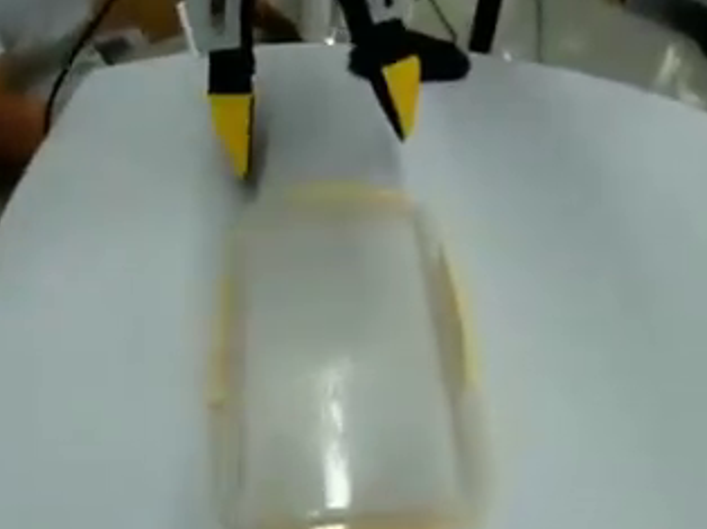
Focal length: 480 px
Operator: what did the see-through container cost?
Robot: Can't tell its price from the photo.
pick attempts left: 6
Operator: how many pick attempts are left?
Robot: 6 attempts
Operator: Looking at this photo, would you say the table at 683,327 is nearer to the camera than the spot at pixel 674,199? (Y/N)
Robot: Y
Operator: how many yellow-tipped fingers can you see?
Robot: There are two.
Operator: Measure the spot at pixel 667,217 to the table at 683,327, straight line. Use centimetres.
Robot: 10.2 centimeters
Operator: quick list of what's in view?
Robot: clear container, white tabletop, yellow-and-black gripper fingers, cables
